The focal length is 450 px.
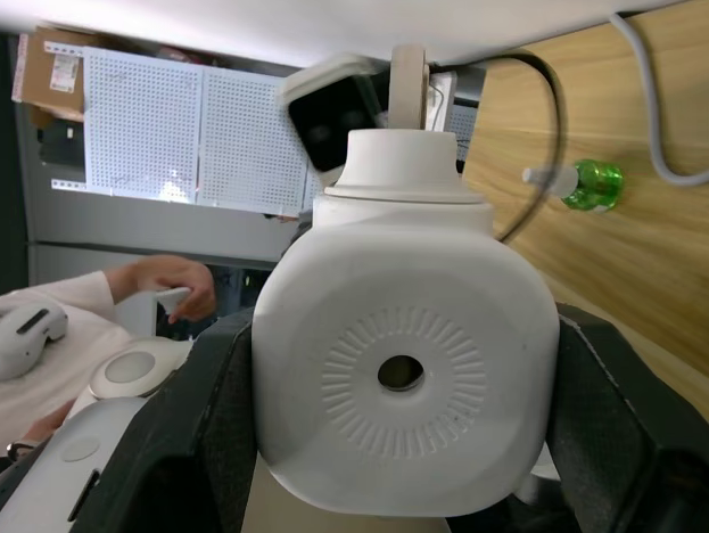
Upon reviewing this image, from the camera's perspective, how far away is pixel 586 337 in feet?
0.24

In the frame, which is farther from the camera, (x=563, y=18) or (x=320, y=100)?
(x=563, y=18)

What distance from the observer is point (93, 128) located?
1.17 meters

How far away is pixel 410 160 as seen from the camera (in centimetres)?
8.2

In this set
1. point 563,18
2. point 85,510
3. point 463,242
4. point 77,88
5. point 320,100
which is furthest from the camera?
point 77,88

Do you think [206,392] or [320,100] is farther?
[320,100]

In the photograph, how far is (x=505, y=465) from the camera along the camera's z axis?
0.08m

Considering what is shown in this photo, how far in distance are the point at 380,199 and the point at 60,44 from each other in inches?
52.77

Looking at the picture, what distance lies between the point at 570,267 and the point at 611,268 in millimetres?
54

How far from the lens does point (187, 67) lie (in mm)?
1167

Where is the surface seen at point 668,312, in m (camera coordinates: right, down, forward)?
(0.223, 0.033, 0.310)

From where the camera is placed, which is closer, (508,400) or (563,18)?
(508,400)

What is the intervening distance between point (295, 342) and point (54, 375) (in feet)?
2.82

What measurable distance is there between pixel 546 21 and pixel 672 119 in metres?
0.19

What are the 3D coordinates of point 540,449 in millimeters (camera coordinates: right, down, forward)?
(36, 35, 85)

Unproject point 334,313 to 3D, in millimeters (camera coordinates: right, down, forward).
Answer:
(-4, 8, 78)

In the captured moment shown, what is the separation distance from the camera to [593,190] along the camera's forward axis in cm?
36.5

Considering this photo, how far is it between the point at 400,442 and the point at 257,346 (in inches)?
1.28

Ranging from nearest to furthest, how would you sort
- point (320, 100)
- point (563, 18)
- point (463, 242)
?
point (463, 242), point (320, 100), point (563, 18)

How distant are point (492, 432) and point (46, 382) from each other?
0.87m

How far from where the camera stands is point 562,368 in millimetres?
82

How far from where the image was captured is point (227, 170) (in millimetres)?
1269

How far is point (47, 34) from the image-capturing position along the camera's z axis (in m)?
1.06
